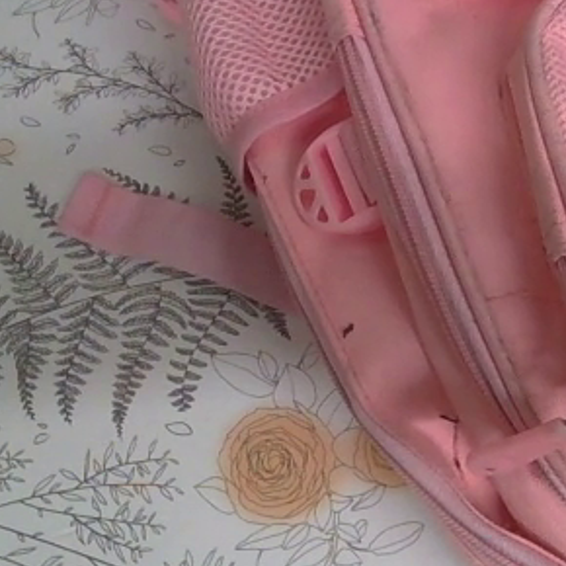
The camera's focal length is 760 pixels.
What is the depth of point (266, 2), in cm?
24.2
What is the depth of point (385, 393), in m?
0.217
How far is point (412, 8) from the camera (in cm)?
22.1
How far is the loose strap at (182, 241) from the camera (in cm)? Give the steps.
True size ≈ 2.5 cm
Endpoints: (174, 268), (194, 208)
Size in pixels = √((194 - 174)² + (268 - 208)²) = 63 px
Distance = focal length × true size / size in pixels = 760 × 2.5 / 63 = 30.2 cm
